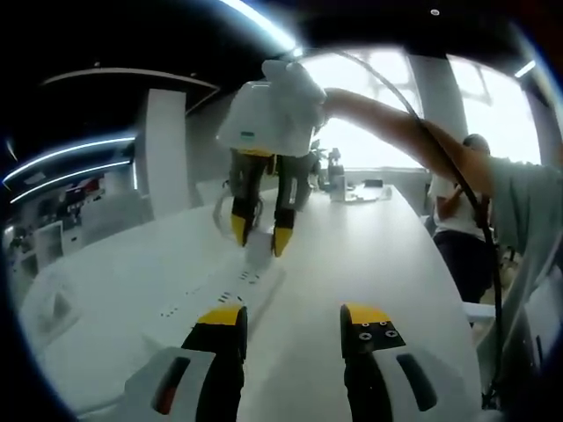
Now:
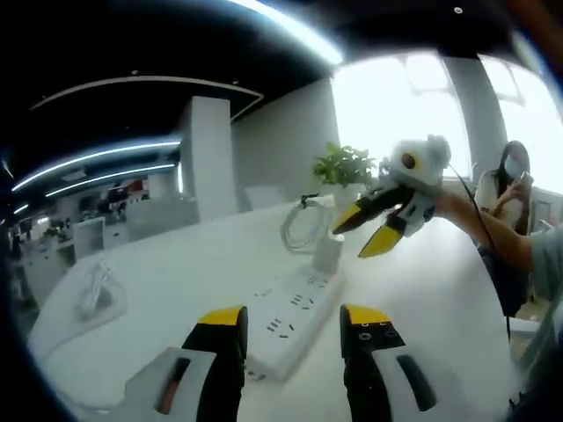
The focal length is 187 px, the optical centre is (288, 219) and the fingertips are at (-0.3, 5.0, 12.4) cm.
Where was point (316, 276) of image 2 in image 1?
[248, 269]
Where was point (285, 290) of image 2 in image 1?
[216, 284]
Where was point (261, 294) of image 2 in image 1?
[191, 292]
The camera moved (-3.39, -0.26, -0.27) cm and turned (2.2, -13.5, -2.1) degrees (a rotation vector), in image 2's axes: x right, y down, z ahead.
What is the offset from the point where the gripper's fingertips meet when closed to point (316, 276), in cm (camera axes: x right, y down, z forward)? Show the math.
Same point in image 1: (248, 269)
Lens distortion: too large to triangulate
Depth ~ 24.4 cm
Right of the camera ~ 3.8 cm
Down from the camera ~ 7.7 cm
Offset = (right, down, depth) - fingertips = (3.8, 7.7, 24.4) - (-0.3, 5.0, 12.4) = (4.1, 2.7, 12.0) cm
Would the fingertips close on that exact spot? no
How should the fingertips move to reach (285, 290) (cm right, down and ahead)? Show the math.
Same point in image 1: (216, 284)
Lens distortion: too large to triangulate
Depth ~ 21.3 cm
Right of the camera ~ -0.4 cm
Down from the camera ~ 8.5 cm
Offset = (right, down, depth) - fingertips = (-0.4, 8.5, 21.3) - (-0.3, 5.0, 12.4) = (-0.1, 3.5, 8.9) cm
Would the fingertips close on that exact spot? no
